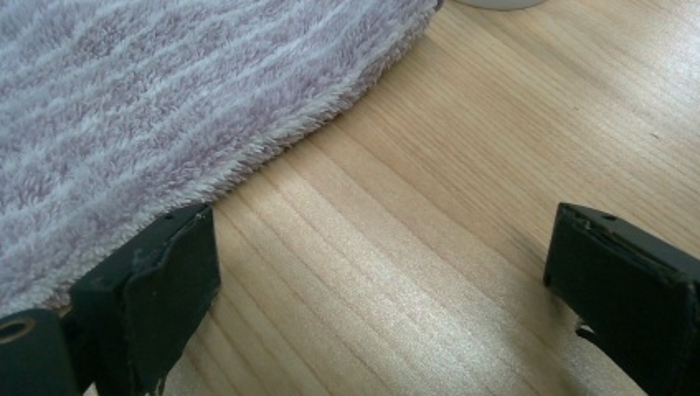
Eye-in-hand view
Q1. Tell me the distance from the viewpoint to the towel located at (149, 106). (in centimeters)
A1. 11.6

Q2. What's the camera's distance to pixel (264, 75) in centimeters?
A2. 12.3

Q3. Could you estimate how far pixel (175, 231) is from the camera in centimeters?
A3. 7.1

